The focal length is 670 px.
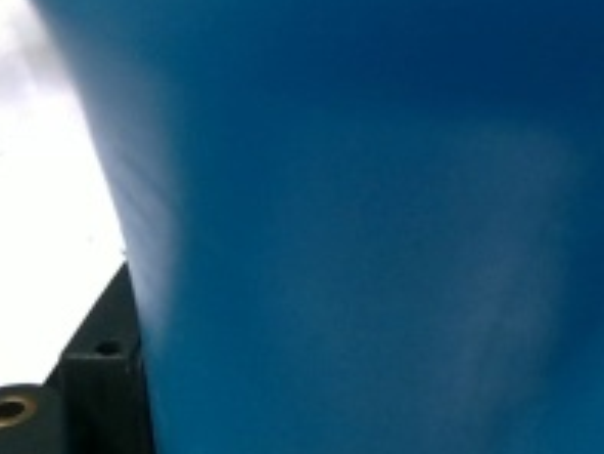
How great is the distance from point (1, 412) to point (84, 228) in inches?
7.93

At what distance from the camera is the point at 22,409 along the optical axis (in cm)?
7.4

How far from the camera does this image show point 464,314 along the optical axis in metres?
0.052

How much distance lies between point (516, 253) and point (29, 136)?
330 millimetres

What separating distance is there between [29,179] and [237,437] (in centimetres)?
26.9

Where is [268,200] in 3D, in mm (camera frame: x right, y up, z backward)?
(-3, 2, -49)

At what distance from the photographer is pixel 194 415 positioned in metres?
0.065

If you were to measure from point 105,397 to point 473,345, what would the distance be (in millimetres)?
44

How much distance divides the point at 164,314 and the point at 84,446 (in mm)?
26

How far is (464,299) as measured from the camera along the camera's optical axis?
0.168 ft

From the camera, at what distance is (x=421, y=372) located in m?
0.055

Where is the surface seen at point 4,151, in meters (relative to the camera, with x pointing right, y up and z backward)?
(-0.145, 0.036, -0.323)

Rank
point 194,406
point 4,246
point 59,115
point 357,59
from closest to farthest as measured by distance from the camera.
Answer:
point 357,59 < point 194,406 < point 4,246 < point 59,115

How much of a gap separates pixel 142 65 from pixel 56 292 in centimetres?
20.6

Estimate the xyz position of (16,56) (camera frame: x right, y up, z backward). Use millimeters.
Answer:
(-184, 110, -430)

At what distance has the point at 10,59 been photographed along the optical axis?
0.427 meters

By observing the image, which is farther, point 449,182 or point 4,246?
point 4,246

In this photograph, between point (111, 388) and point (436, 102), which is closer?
point (436, 102)

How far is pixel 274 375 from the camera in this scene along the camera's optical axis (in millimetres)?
57

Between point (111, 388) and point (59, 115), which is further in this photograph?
point (59, 115)

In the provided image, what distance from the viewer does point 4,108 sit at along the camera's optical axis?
366 mm

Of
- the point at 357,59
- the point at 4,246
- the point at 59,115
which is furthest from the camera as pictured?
the point at 59,115

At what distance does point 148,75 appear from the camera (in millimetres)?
47
